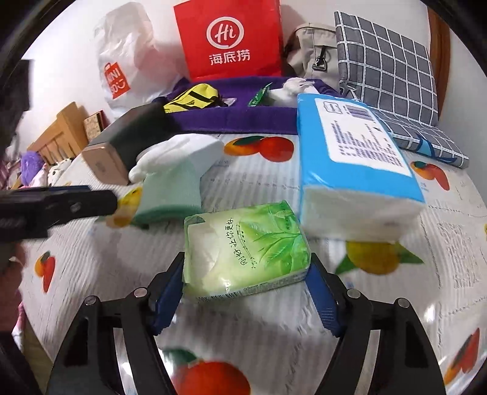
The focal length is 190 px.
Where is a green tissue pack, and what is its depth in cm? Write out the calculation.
Pixel: (247, 249)
Endpoints: (184, 260), (307, 241)
Span in pixels = sqrt((307 - 184)^2 + (260 - 241)^2) = 124 px
Real span: about 7.3 cm
Depth = focal length * real span / span in pixels = 190 * 7.3 / 124 = 11.2 cm
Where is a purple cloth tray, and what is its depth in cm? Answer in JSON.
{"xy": [231, 118], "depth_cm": 22.9}
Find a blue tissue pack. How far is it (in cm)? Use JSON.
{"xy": [353, 164], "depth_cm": 9.8}
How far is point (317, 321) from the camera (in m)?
0.095
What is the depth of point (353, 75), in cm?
23.9
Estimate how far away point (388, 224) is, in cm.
10.2
